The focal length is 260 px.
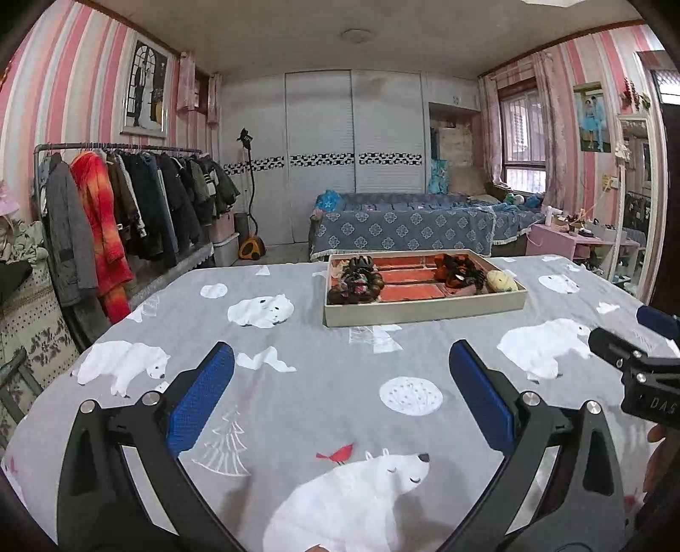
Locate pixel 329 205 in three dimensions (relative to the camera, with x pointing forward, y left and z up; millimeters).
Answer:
(2741, 114, 691)

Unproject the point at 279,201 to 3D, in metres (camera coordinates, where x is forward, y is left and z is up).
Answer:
(3.514, 0.848, 0.965)

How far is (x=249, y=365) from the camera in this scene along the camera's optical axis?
281 mm

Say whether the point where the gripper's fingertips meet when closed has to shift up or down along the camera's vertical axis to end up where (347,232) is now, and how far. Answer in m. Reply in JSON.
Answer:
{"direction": "up", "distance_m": 0.279}

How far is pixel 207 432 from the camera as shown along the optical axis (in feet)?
0.602

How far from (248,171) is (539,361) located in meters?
3.711

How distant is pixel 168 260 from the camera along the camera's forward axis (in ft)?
4.990

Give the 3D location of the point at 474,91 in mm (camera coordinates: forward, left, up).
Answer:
(2946, -2062, 2755)

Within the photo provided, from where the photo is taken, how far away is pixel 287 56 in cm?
253.9

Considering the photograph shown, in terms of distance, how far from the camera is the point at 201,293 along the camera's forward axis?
46.4cm

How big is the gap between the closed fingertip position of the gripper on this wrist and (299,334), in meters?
0.227

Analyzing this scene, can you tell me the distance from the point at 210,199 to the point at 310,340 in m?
2.160

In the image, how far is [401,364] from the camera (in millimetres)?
277

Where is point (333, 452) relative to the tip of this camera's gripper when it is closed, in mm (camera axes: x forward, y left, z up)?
(45, 5, -112)

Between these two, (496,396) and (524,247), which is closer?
(496,396)

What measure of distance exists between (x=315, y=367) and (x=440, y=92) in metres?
4.109

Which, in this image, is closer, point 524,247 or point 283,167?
point 524,247

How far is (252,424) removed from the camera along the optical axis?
7.88 inches

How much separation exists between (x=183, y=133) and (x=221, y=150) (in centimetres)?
91.2

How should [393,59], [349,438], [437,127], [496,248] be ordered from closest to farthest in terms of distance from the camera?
[349,438] < [496,248] < [393,59] < [437,127]

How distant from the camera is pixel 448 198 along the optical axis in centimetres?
325.5

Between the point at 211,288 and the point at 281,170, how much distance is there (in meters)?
3.255

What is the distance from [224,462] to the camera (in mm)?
157

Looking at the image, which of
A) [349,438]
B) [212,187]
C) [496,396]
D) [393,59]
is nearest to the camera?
[496,396]

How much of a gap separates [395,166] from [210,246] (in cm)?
260.1

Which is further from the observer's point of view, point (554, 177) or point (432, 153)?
point (432, 153)

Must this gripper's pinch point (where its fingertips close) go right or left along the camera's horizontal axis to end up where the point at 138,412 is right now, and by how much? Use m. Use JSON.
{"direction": "left", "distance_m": 0.060}
